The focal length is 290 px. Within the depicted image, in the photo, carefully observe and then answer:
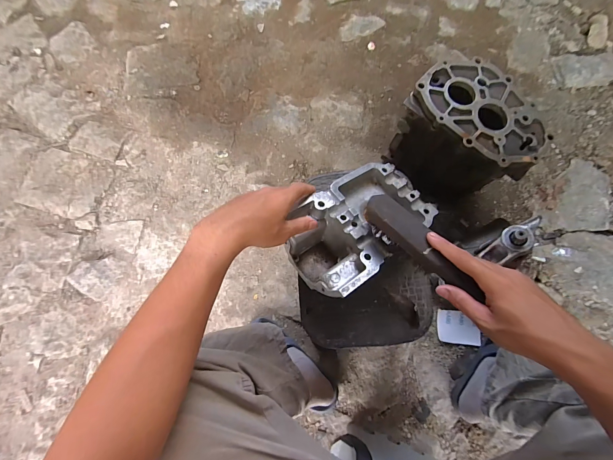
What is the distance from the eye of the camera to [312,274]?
0.432m

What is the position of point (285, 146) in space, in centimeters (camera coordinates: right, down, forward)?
(-5.6, -24.0, 83.9)

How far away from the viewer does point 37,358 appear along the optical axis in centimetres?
73.3

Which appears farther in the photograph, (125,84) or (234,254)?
(125,84)

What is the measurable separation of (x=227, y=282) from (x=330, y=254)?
0.401 meters

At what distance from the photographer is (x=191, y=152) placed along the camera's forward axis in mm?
853

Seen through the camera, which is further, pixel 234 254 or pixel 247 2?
pixel 247 2

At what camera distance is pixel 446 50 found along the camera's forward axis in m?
0.833

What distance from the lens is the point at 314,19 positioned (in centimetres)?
91.8

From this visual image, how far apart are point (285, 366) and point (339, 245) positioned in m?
0.253

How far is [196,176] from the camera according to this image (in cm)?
83.5

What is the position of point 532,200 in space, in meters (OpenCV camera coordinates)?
(0.589, -0.075, 0.739)

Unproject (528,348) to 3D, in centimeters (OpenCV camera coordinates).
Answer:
(20.7, 11.1, 26.5)

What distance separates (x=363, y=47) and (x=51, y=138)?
957 mm

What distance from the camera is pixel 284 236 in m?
0.342

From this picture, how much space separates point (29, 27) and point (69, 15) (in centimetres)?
13.0

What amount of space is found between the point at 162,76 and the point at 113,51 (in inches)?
7.95

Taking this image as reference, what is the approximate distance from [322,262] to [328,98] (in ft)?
1.956

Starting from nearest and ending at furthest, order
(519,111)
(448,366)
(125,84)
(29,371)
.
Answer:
(519,111), (448,366), (29,371), (125,84)

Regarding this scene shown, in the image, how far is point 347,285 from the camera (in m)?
0.355

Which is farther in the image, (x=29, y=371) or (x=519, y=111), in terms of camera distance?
(x=29, y=371)

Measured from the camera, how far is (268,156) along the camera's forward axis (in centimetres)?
83.4

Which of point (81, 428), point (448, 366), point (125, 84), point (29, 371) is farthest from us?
point (125, 84)
